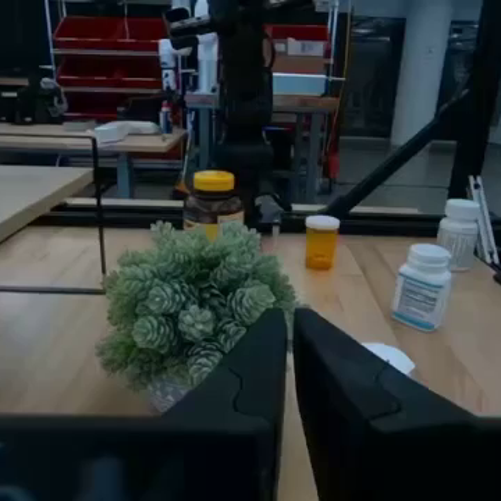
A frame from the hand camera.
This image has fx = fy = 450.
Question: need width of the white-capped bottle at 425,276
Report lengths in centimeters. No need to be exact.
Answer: 5

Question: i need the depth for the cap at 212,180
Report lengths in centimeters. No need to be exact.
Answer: 52

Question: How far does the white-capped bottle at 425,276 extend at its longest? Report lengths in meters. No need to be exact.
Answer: 0.09

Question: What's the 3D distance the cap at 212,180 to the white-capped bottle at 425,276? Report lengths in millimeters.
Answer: 253

